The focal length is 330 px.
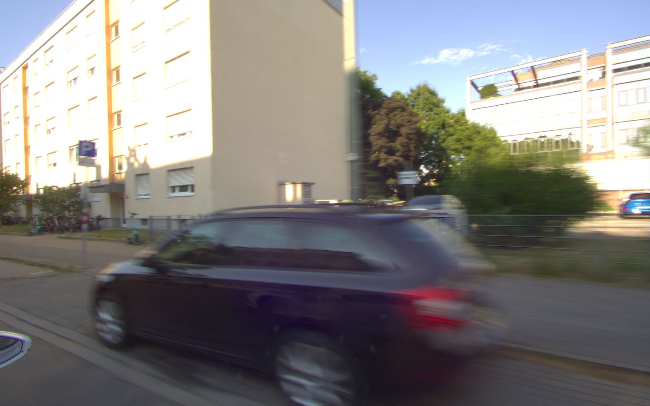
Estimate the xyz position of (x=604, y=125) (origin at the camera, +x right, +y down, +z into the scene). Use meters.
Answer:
(29.74, -8.58, 35.46)

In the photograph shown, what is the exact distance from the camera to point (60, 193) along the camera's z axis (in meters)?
22.4

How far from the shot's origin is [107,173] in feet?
72.3

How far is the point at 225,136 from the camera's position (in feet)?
52.8

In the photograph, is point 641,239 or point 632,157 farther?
point 632,157

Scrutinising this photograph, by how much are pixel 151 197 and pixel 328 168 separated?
1121 cm

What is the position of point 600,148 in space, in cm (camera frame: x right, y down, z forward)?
(2960, -633, 3573)

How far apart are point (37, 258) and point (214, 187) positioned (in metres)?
6.90

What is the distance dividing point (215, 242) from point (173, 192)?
16477 mm

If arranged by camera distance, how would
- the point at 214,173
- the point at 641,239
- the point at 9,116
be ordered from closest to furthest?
the point at 641,239 < the point at 214,173 < the point at 9,116

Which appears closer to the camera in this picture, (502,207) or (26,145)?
(502,207)

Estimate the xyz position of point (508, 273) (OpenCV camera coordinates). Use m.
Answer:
(3.62, 1.23, 6.56)

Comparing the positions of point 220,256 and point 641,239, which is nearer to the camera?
point 220,256

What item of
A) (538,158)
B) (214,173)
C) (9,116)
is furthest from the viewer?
(9,116)

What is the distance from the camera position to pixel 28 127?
107ft

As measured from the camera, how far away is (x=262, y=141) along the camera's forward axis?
713 inches

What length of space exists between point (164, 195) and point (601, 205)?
18.3 m

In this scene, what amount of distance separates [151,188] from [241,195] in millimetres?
5924

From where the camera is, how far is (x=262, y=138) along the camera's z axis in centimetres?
1807

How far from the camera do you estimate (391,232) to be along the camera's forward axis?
7.31 feet

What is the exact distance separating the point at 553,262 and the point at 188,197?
1523 centimetres

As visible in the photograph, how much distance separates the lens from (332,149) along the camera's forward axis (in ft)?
77.4

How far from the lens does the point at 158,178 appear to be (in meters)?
18.3
